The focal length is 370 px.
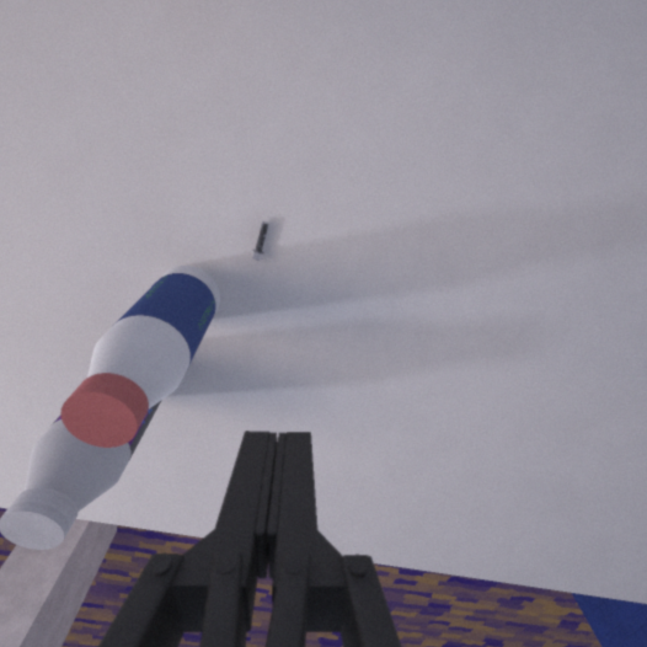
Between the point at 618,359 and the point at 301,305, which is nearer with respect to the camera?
the point at 301,305

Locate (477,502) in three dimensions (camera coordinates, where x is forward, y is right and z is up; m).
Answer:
(0.388, 0.160, -0.186)

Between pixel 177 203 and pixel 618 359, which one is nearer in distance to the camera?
pixel 177 203

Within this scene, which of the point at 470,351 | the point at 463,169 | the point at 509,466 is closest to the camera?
the point at 463,169

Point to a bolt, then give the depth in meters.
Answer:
(261, 239), 0.246 meters

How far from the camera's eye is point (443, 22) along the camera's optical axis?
0.201 m

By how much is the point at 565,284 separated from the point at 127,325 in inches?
11.48

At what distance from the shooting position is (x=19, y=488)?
0.355m

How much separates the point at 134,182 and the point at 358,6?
16.2 centimetres

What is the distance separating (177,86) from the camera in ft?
0.688

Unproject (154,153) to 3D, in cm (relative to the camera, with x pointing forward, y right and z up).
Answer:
(22.5, -10.3, 10.4)

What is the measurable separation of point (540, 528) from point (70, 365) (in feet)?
1.620

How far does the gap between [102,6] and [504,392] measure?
1.231ft

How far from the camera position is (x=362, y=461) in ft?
1.163

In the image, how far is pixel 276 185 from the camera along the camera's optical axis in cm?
23.6

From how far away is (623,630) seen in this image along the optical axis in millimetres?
1381

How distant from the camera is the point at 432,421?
33.4 centimetres

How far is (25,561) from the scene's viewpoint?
1130 millimetres

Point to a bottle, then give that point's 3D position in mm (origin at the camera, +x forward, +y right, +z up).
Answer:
(142, 358), at (169, -83, -16)
